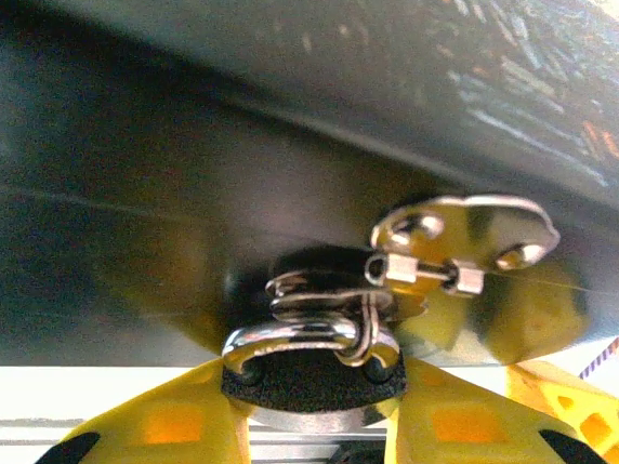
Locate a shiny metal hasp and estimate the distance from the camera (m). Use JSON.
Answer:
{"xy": [466, 233], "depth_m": 0.051}

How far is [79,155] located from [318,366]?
53mm

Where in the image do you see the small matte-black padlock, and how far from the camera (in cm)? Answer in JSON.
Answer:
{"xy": [304, 380], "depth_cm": 7.4}

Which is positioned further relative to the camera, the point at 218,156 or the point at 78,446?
the point at 78,446

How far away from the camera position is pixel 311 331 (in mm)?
65

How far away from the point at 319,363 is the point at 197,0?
59 millimetres

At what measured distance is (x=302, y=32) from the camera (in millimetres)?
41

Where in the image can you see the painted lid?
(537, 92)

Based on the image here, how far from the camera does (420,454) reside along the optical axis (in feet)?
0.203

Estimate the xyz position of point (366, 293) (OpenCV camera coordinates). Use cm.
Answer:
(0.9, 0.9, 6.4)

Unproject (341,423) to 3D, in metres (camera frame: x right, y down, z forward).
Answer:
(0.006, 0.034, 0.075)

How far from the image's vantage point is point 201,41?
0.112 feet

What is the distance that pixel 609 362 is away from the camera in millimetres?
638

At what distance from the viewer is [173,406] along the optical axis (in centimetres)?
7.1

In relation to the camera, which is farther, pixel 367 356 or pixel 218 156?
pixel 367 356

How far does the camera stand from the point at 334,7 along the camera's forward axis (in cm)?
4.6

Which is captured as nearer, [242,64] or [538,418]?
[242,64]

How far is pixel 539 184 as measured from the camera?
0.049 metres

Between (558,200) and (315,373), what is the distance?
47 mm

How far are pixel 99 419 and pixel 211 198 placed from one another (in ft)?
0.151
